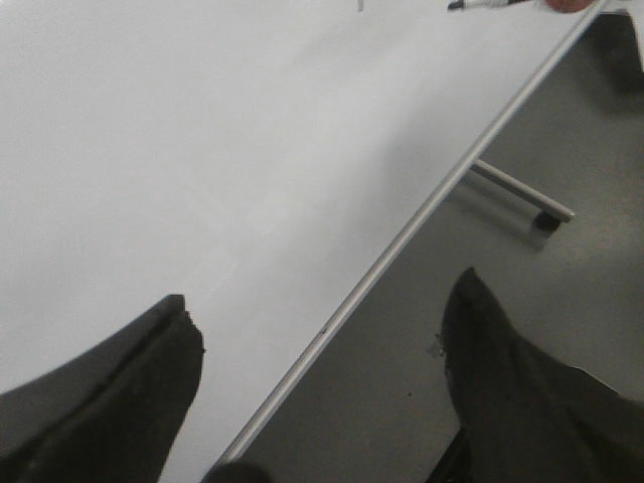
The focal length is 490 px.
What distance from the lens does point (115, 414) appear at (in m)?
0.081

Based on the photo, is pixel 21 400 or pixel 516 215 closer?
pixel 21 400

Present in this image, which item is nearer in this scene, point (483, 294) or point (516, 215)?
point (483, 294)

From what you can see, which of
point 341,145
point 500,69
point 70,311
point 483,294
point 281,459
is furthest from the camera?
point 281,459

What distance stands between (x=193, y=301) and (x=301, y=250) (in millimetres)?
98

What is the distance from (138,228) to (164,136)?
6.1cm

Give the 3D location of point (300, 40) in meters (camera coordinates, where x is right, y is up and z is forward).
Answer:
(-0.017, 0.131, 0.364)

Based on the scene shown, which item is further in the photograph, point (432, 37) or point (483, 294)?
point (432, 37)

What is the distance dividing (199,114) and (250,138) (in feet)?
0.139

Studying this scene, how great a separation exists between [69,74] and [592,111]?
4.627ft

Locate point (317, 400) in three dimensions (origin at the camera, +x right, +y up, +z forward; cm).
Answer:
(-1.2, -39.2, 106.8)

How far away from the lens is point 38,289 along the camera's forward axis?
11.26 inches

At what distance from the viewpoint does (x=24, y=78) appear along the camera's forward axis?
0.260 meters

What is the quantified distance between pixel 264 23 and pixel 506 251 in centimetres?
100.7

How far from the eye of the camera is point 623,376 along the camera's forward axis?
1042 mm

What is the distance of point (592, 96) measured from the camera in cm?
138.0

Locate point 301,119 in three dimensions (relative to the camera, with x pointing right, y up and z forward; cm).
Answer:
(-1.7, 7.7, 38.0)

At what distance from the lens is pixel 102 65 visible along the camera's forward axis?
11.11 inches

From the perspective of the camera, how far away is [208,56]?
0.320 metres

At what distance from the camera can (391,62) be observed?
0.425 meters

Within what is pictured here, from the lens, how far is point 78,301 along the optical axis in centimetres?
30.1

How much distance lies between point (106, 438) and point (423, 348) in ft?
3.571

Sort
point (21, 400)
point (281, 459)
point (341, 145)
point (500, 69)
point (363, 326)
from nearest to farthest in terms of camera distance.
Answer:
point (21, 400), point (341, 145), point (500, 69), point (281, 459), point (363, 326)
